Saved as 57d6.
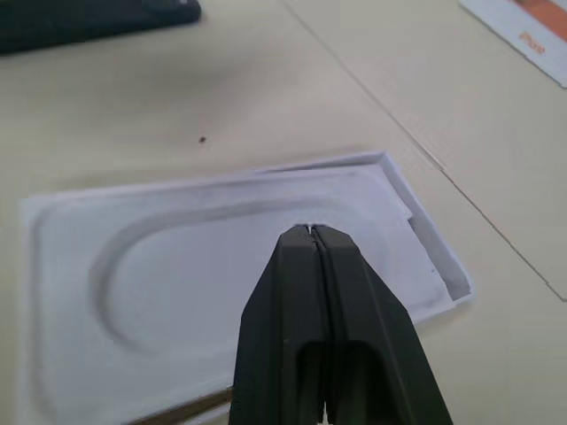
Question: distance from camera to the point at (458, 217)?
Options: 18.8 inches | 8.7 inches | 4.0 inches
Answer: 8.7 inches

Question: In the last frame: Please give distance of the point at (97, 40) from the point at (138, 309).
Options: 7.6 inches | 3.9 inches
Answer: 7.6 inches

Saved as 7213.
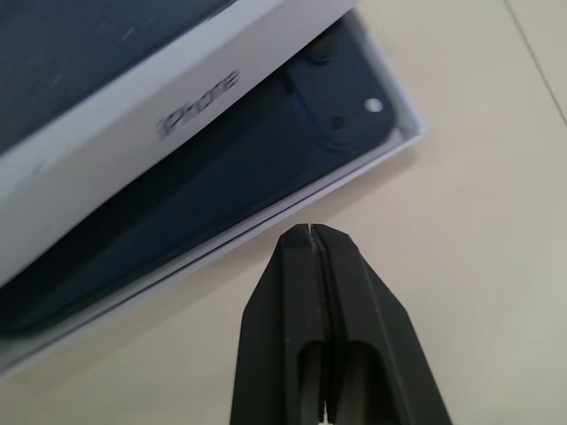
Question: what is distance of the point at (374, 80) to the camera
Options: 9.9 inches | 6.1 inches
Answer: 6.1 inches

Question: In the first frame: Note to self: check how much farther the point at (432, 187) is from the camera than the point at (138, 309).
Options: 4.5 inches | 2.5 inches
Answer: 4.5 inches

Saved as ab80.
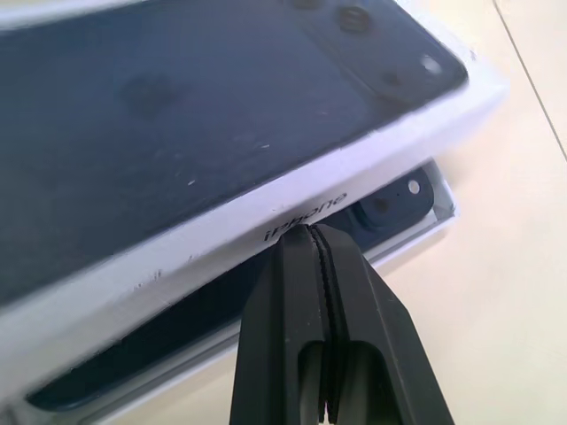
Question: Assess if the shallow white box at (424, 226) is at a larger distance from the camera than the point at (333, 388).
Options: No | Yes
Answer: Yes

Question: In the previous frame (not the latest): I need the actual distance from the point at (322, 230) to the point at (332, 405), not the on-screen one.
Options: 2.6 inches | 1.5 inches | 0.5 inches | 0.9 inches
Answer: 1.5 inches

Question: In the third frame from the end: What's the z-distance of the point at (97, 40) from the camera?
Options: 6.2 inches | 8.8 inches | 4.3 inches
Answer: 8.8 inches

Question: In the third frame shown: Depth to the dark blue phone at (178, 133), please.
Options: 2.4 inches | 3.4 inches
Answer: 3.4 inches

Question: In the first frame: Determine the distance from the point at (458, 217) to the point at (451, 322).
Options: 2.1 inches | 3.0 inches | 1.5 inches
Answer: 3.0 inches

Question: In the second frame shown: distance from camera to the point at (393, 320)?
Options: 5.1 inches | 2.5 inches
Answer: 2.5 inches

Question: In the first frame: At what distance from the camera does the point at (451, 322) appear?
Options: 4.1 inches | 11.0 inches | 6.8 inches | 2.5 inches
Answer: 6.8 inches

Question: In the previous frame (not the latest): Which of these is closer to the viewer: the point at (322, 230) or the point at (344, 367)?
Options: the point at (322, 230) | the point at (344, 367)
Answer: the point at (344, 367)

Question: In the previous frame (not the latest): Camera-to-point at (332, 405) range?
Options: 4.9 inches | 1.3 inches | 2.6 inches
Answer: 2.6 inches

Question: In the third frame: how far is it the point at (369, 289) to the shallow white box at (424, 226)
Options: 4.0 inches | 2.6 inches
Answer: 4.0 inches

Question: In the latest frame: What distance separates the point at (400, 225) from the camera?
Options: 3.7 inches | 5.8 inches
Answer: 5.8 inches

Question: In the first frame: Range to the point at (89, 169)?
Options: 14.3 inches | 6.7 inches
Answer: 6.7 inches

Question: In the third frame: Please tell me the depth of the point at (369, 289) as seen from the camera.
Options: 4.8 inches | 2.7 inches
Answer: 2.7 inches

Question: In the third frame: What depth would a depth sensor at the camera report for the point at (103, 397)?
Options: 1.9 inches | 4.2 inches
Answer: 4.2 inches

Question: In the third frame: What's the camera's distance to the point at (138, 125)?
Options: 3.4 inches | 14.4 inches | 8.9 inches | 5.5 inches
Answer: 3.4 inches

